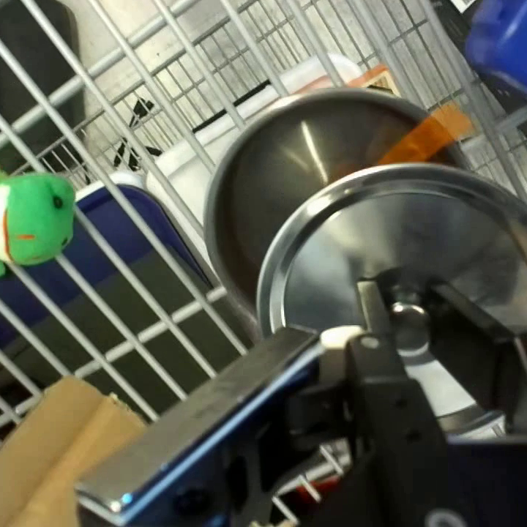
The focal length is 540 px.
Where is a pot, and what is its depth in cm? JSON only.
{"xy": [271, 175], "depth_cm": 19.9}
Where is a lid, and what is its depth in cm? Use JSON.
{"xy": [413, 228], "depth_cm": 17.2}
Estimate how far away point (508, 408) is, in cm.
10.5
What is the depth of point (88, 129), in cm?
88.7
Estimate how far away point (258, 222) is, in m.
0.207
